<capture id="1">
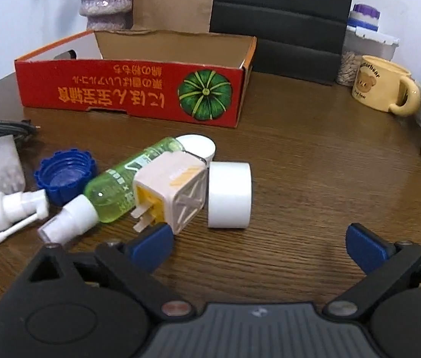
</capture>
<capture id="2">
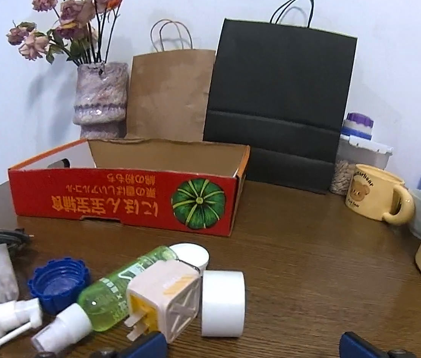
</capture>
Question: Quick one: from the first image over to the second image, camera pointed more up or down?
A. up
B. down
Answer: A.

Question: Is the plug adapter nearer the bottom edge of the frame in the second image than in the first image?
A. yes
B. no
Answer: A.

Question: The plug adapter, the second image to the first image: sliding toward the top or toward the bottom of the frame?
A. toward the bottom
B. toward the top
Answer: B.

